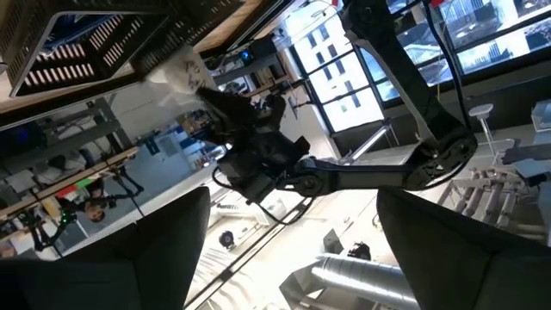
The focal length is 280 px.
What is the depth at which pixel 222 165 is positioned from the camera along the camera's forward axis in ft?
1.478

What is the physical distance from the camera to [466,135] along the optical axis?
0.466 metres

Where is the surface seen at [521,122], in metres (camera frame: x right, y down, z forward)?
(2.850, -0.355, 3.210)

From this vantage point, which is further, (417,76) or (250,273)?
(250,273)

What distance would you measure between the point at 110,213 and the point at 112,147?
906mm

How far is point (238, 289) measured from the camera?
2.933 meters

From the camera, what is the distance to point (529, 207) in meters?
2.600

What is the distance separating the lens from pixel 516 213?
259.5 cm

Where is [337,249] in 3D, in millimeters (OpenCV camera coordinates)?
(720, 1082, 3177)

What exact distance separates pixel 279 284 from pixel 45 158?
7.984 ft

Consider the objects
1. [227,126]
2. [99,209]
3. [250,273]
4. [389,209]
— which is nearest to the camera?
[389,209]

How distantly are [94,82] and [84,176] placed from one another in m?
3.109

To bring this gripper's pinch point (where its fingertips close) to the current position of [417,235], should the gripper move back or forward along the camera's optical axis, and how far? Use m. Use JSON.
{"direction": "back", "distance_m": 0.026}

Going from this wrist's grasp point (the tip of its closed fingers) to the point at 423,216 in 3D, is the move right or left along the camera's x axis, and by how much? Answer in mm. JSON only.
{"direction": "right", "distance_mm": 32}

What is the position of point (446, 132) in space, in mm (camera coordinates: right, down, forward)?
(288, -36, 468)

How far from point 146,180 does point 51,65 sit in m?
3.848

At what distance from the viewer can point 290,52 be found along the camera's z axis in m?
4.315

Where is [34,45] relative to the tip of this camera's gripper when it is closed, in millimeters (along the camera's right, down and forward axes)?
(-205, -106, 117)

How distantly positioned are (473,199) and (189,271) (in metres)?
3.510

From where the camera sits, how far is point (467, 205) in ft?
9.310

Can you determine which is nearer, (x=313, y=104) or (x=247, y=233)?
(x=247, y=233)

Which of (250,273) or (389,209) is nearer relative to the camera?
(389,209)

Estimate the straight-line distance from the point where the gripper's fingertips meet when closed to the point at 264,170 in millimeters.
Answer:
377

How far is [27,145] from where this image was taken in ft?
7.585

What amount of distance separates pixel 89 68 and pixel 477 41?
4132mm

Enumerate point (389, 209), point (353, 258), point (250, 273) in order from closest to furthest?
point (389, 209)
point (353, 258)
point (250, 273)

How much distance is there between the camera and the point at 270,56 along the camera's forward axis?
377.1 centimetres
